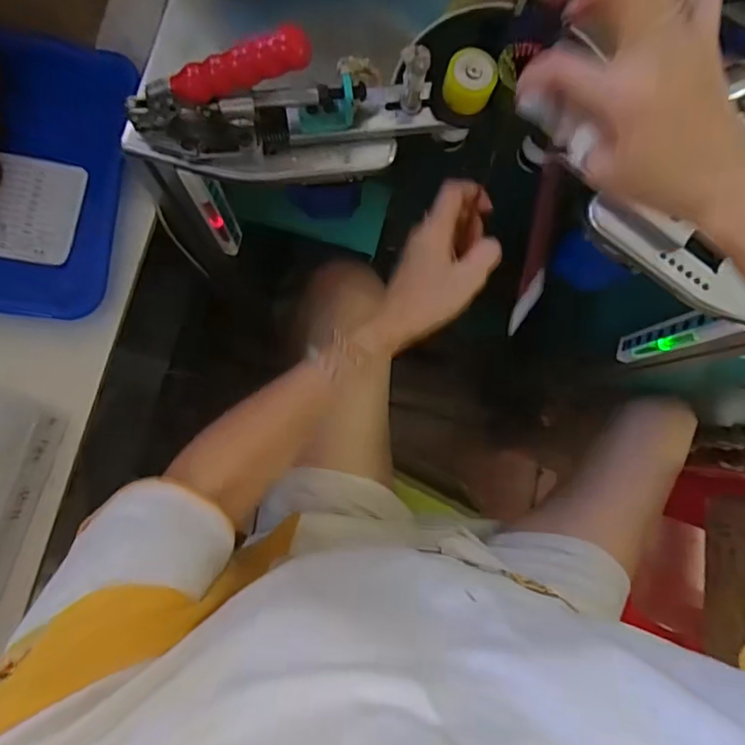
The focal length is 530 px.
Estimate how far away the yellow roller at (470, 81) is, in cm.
37.9
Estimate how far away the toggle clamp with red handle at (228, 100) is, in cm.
35.1
